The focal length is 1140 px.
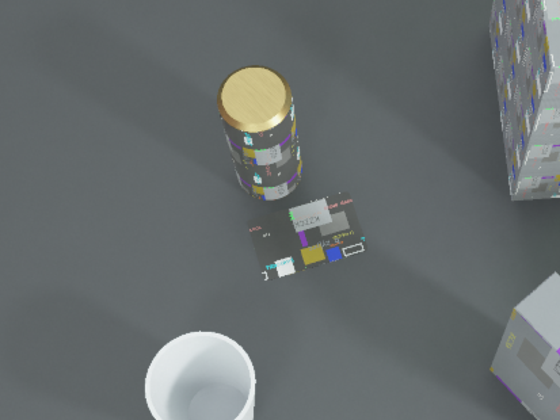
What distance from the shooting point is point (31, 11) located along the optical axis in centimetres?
101.3

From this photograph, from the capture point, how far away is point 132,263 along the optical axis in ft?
3.018

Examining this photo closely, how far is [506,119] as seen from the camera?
0.912 meters

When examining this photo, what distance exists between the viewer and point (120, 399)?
0.880m

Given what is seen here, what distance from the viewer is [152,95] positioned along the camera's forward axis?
97.5 cm

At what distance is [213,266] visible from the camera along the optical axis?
91.4 centimetres
